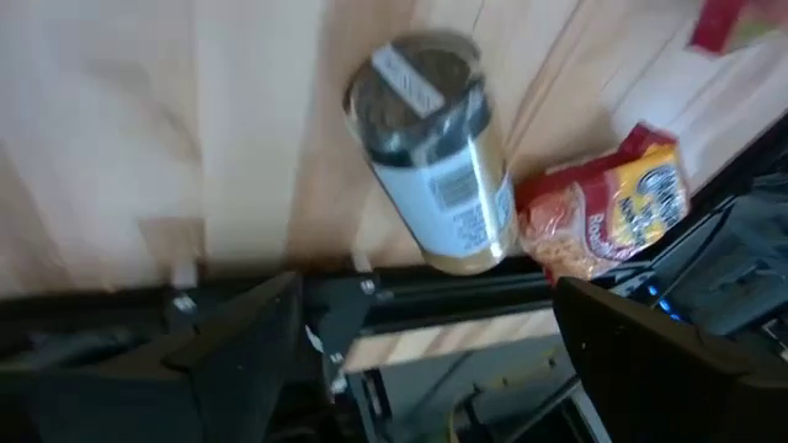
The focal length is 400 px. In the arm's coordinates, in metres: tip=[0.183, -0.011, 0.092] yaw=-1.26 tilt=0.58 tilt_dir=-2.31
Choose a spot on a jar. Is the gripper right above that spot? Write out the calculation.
Jar: pixel (430, 155)
Where the gripper would land: (366, 143)
Error right in the picture ≈ 0.020 m
Error up in the picture ≈ 0.001 m
Picture right, in the arm's axes = (cos(yaw), sin(yaw)) = (cos(-1.26), sin(-1.26)) = (0.306, -0.952)
Picture up, in the arm's axes = (-sin(yaw), cos(yaw)) = (0.952, 0.306)
Move = error right × picture right + error up × picture up = 0.020 × (0.306, -0.952) + 0.001 × (0.952, 0.306) = (0.007, -0.019) m
Target = tip + move = (0.183, -0.011) + (0.007, -0.019) = (0.190, -0.030) m
Length of the move = √(0.007² + (-0.019)²) = 0.02025 m
Lined up (within 0.02 m)? 0.02025 ≥ 0.02, so no
